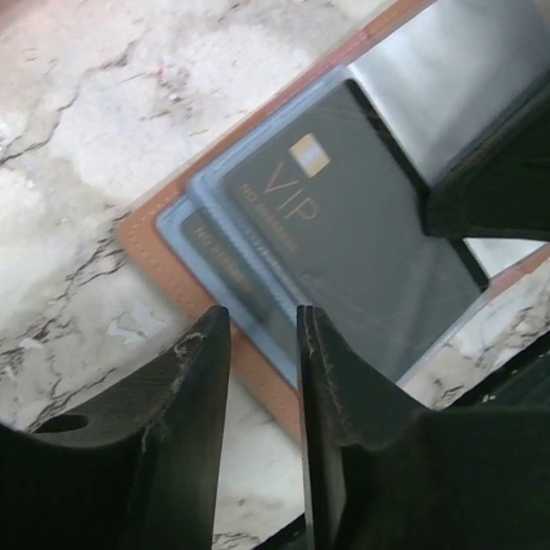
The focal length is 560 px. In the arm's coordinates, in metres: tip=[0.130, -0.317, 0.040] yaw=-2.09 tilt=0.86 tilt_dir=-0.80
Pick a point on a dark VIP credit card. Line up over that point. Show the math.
Dark VIP credit card: pixel (323, 189)
Where the gripper would land: (243, 303)
Error right in the picture: about 0.025 m
Error up in the picture: about 0.035 m
Picture right, in the arm's axes = (cos(yaw), sin(yaw)) = (cos(-2.09), sin(-2.09)) = (-0.496, -0.868)
Picture up, in the arm's axes = (-sin(yaw), cos(yaw)) = (0.868, -0.496)
Move = error right * picture right + error up * picture up = 0.025 * (-0.496, -0.868) + 0.035 * (0.868, -0.496) = (0.018, -0.039) m
New position = tip + move = (0.130, -0.317) + (0.018, -0.039) = (0.148, -0.356) m
Length of the move = sqrt(0.018^2 + (-0.039)^2) = 0.043 m
Lined up before moving (within 0.02 m)? 0.043 >= 0.02, so no
